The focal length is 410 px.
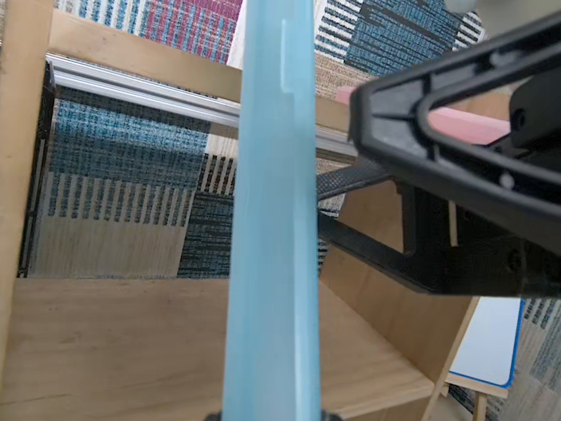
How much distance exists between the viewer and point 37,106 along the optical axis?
15.8 centimetres

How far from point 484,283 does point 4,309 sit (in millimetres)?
199

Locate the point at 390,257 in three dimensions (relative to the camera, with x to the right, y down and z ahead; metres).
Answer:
(0.044, 0.018, 0.167)

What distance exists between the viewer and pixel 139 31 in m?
0.529

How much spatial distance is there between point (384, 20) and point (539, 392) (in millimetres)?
690

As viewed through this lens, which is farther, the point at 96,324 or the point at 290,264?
the point at 96,324

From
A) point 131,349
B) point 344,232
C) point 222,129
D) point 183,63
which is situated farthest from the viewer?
point 222,129

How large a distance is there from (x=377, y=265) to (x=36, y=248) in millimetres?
539

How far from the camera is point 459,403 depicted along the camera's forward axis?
2.571 ft

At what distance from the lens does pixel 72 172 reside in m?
0.554

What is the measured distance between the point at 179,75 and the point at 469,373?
709 mm

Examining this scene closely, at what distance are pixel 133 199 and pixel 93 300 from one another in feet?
0.880

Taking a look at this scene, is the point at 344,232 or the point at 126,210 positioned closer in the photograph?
the point at 344,232

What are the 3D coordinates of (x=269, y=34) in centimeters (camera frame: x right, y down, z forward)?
(-0.3, -4.3, 10.7)

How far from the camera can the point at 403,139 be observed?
0.091 metres

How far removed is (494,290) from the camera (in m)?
0.159

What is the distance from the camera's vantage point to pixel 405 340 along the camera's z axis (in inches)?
17.50

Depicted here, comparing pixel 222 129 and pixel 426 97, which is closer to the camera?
pixel 426 97

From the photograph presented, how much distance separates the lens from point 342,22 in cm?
67.7

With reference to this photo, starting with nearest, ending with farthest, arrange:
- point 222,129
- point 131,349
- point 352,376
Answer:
point 131,349, point 352,376, point 222,129

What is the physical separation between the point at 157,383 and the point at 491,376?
619mm

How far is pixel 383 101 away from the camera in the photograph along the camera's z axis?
9.2cm

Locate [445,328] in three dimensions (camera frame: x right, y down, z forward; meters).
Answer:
(0.161, 0.108, 0.409)
